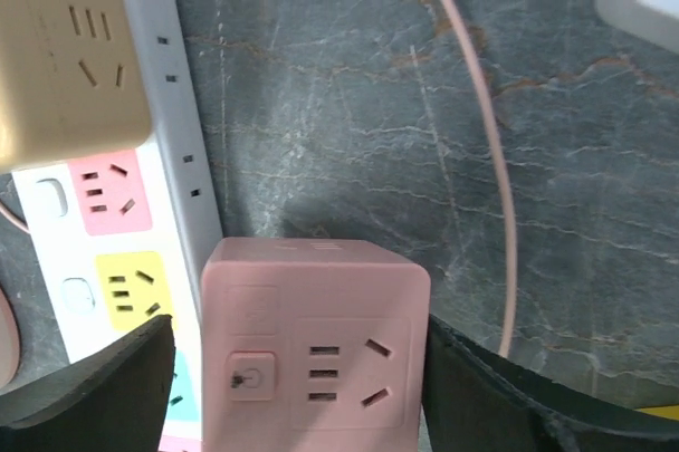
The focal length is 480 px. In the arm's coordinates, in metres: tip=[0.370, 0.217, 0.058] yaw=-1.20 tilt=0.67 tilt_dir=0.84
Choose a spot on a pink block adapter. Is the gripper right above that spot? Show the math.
Pink block adapter: at (316, 304)
Going straight down, the gripper lands at: (293, 323)
Offset right in the image ~ 0.014 m
Offset up in the image ~ 0.017 m
Image right, in the arm's axes = (cos(yaw), sin(yaw)) = (cos(-1.20), sin(-1.20)) = (0.362, -0.932)
Image up, in the arm's axes = (-sin(yaw), cos(yaw)) = (0.932, 0.362)
Move = offset right * image right + offset up * image up = 0.014 * (0.362, -0.932) + 0.017 * (0.932, 0.362) = (0.021, -0.007) m
New position = tip + move = (0.370, 0.217) + (0.021, -0.007) = (0.391, 0.210) m
Length of the move = sqrt(0.021**2 + (-0.007)**2) = 0.022 m
Lined up (within 0.02 m)? 0.022 >= 0.02, so no
